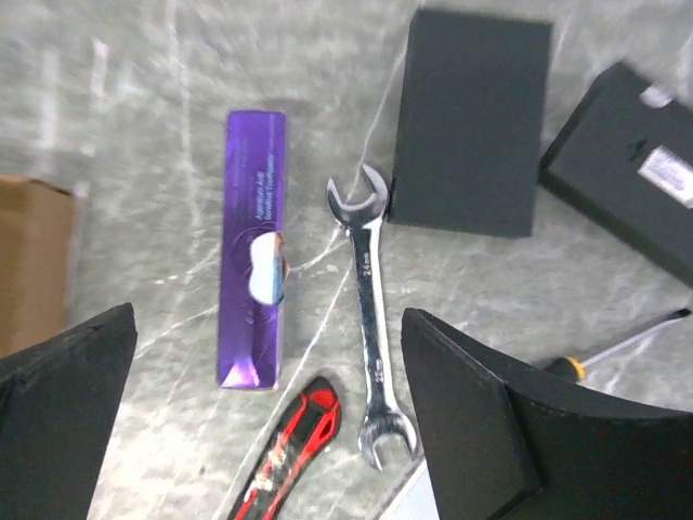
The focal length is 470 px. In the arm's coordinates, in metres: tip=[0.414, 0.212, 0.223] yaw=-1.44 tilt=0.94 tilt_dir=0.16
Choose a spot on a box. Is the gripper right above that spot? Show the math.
Box: pixel (640, 159)
Going straight down, the gripper lands at: (294, 300)
Gap right in the picture ≈ 0.250 m
Gap up in the picture ≈ 0.099 m
Picture right, in the arm's axes = (cos(yaw), sin(yaw)) = (cos(-1.44), sin(-1.44)) = (0.130, -0.991)
Picture up, in the arm's axes = (-sin(yaw), cos(yaw)) = (0.991, 0.130)
Move = gap right * picture right + gap up * picture up = 0.250 * (0.130, -0.991) + 0.099 * (0.991, 0.130) = (0.131, -0.235) m
New position = tip + move = (0.414, 0.212) + (0.131, -0.235) = (0.545, -0.023) m
Distance to move = sqrt(0.131^2 + (-0.235)^2) = 0.269 m
Lined up (within 0.02 m)? 0.269 >= 0.02, so no
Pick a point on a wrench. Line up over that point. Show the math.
Wrench: pixel (360, 217)
Going straight down, the gripper lands at: (294, 300)
Gap right in the picture ≈ 0.050 m
Gap up in the picture ≈ 0.062 m
Picture right, in the arm's axes = (cos(yaw), sin(yaw)) = (cos(-1.44), sin(-1.44)) = (0.130, -0.991)
Picture up, in the arm's axes = (-sin(yaw), cos(yaw)) = (0.991, 0.130)
Move = gap right * picture right + gap up * picture up = 0.050 * (0.130, -0.991) + 0.062 * (0.991, 0.130) = (0.068, -0.041) m
New position = tip + move = (0.414, 0.212) + (0.068, -0.041) = (0.482, 0.171) m
Distance to move = sqrt(0.068^2 + (-0.041)^2) = 0.079 m
Lined up to begin with (within 0.02 m)? 0.079 >= 0.02, so no
